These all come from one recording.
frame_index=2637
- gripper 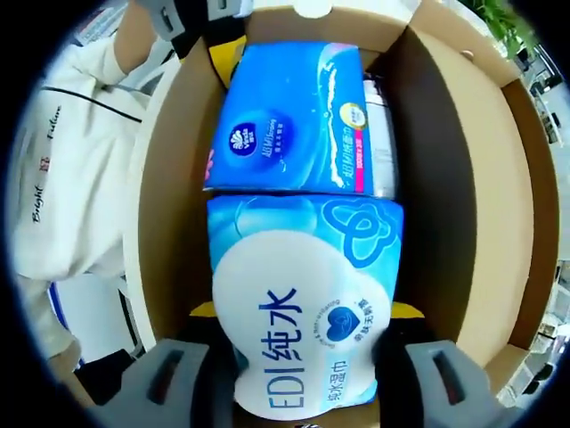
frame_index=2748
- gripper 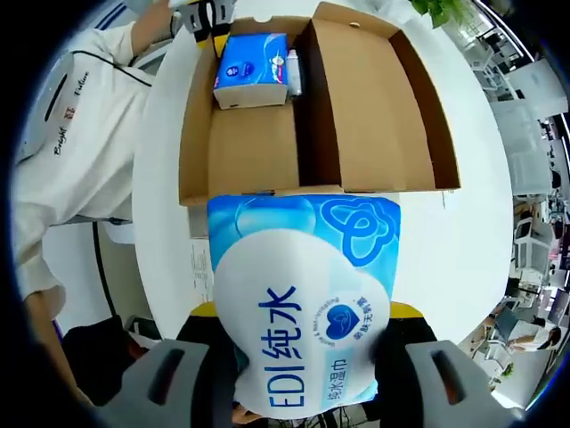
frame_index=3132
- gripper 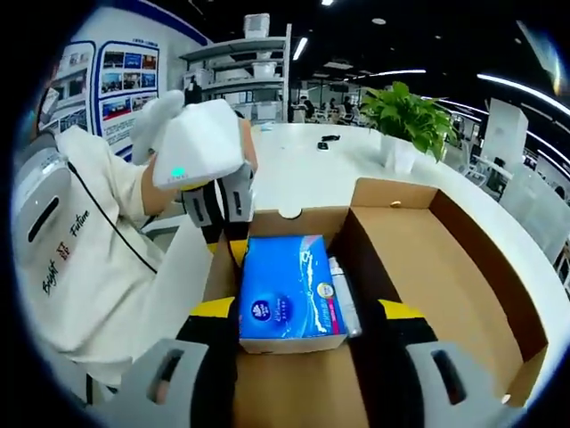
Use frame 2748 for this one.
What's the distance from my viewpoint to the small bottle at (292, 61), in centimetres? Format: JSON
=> {"result_cm": 21.9}
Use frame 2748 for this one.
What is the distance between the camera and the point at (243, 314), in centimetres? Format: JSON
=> {"result_cm": 6.1}
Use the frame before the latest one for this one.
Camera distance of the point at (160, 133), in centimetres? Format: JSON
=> {"result_cm": 22.4}
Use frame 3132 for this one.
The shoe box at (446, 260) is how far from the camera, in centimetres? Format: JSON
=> {"result_cm": 16.0}
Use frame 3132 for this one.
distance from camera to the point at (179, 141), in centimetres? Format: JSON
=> {"result_cm": 10.1}
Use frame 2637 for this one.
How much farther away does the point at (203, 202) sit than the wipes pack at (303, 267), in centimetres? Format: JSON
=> {"result_cm": 4.7}
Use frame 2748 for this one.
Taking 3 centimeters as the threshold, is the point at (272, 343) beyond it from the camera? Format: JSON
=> {"result": true}
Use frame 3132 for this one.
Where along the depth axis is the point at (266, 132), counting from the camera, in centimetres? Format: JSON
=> {"result_cm": 110.3}
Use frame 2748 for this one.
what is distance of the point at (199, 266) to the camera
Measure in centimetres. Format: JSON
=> {"result_cm": 17.3}
